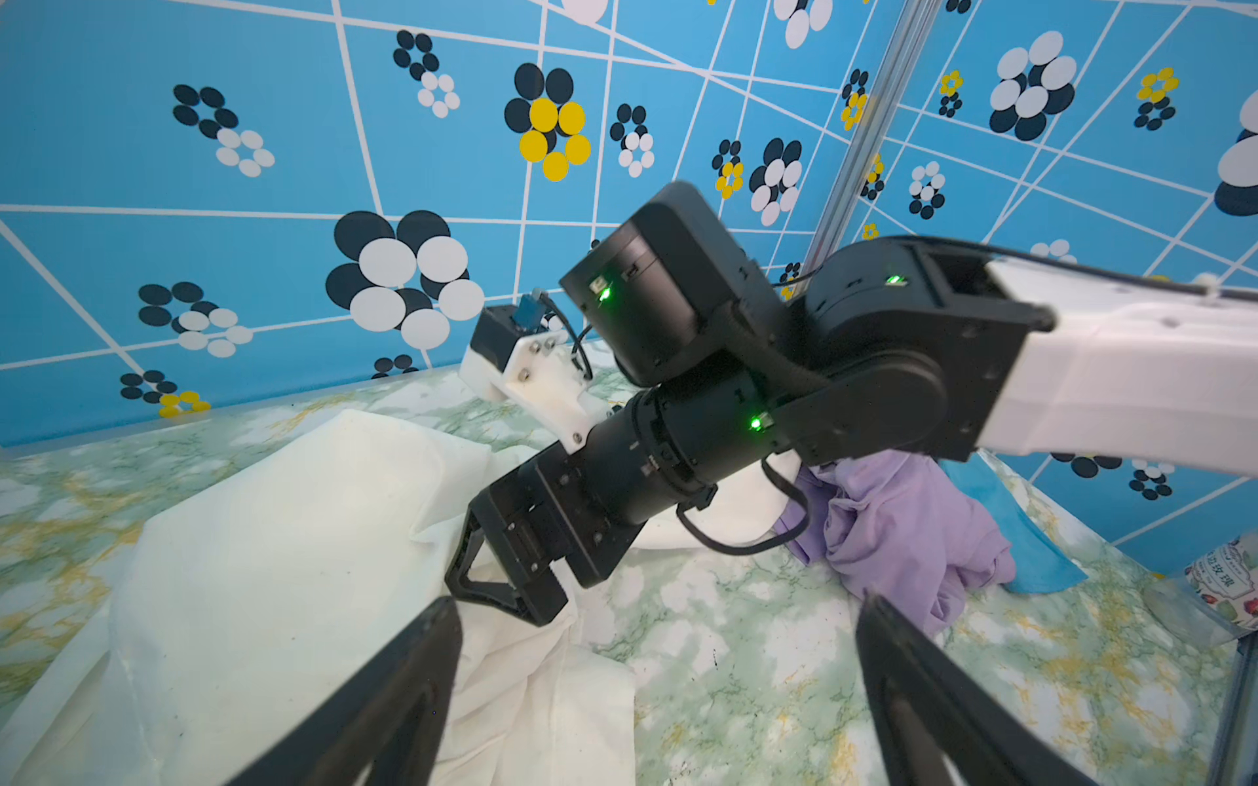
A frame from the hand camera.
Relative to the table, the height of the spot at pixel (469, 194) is 19.7 cm.
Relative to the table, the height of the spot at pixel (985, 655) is 0.0 cm.
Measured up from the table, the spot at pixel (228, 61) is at 29.6 cm.
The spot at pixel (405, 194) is 19.7 cm above the table.
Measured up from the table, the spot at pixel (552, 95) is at 30.0 cm.
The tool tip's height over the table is 29.7 cm.
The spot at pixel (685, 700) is 0.0 cm above the table.
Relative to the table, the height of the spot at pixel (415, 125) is 26.2 cm.
